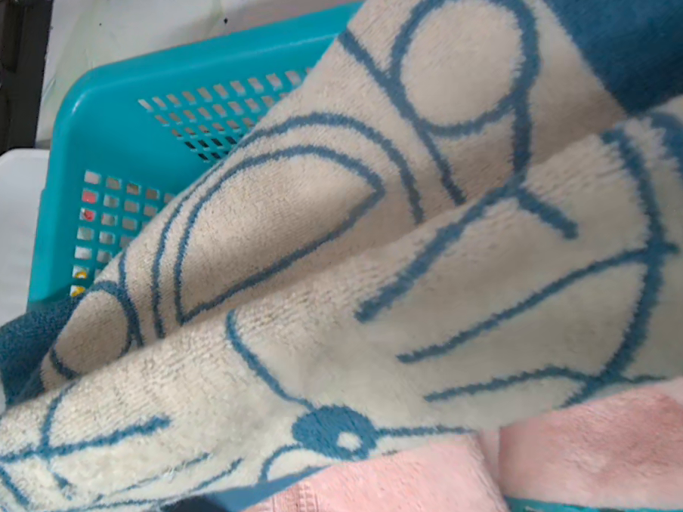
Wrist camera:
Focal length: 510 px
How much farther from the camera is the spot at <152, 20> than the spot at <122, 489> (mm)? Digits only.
253
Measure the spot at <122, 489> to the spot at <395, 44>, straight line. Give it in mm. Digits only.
165
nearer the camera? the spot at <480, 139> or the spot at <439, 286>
spot at <439, 286>
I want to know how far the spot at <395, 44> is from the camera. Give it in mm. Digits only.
178
